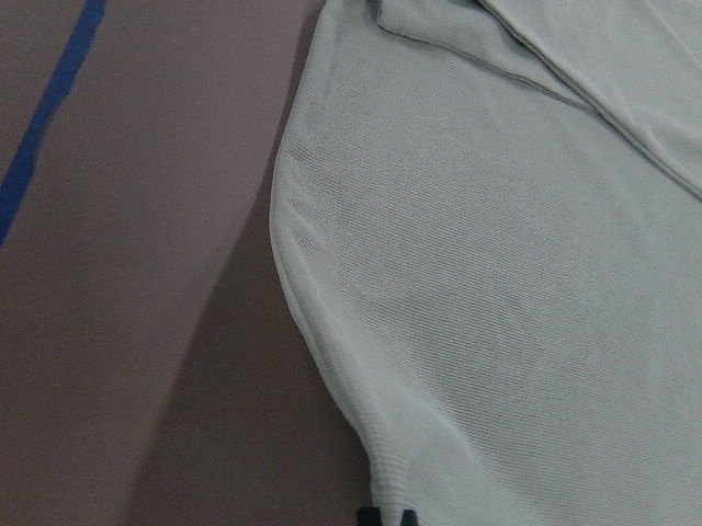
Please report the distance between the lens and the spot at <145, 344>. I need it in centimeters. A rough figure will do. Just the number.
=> 24
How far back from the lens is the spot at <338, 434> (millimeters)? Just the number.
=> 262
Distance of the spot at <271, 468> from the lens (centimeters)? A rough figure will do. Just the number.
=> 25
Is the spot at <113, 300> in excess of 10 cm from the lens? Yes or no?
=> Yes.
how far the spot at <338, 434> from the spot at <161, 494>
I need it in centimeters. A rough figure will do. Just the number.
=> 9
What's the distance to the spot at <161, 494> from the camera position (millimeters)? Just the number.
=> 226
